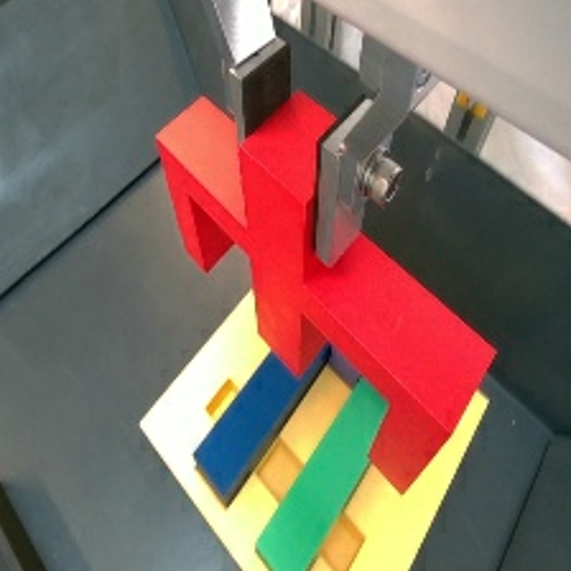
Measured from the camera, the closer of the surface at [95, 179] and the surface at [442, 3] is the surface at [442, 3].
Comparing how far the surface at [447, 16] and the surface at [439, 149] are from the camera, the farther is the surface at [439, 149].
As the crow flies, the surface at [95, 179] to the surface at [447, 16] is 0.533 m.
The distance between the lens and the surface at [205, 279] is 0.485 m.
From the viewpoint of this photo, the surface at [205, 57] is 0.540 m away.
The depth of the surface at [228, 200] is 0.173 m.
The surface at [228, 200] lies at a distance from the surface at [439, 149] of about 0.255 m.
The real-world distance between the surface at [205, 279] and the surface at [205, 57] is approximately 0.235 m.
